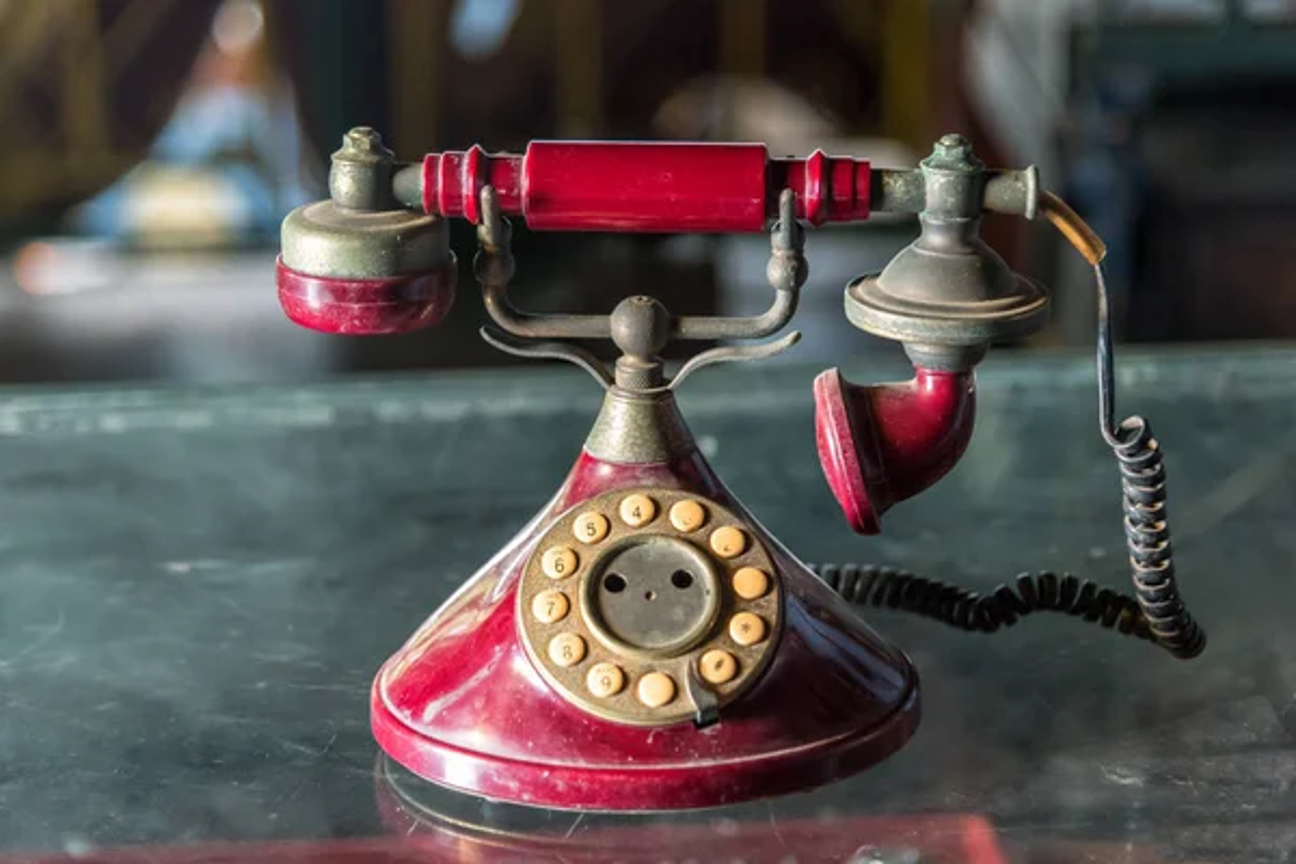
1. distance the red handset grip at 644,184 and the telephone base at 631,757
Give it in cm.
17.0 cm
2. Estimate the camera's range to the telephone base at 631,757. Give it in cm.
92.3 cm
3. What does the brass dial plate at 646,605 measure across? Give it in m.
0.078 m
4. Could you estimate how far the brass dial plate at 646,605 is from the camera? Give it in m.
0.939 m
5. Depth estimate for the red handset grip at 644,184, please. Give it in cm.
93.5 cm
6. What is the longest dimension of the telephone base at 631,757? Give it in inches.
6.4 in
